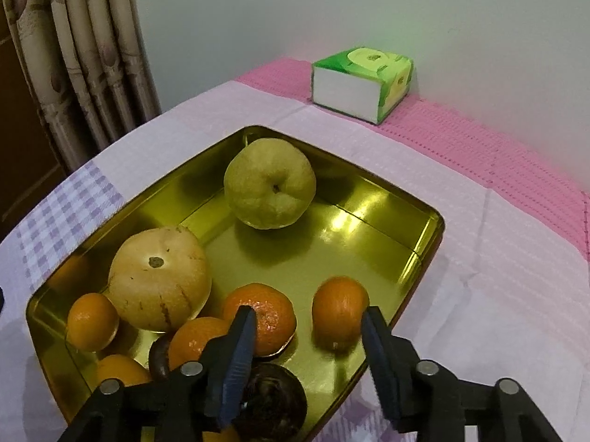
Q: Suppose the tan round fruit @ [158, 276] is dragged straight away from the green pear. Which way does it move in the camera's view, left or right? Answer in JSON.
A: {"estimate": "left"}
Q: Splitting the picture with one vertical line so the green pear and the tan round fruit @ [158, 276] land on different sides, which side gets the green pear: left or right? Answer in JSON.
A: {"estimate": "right"}
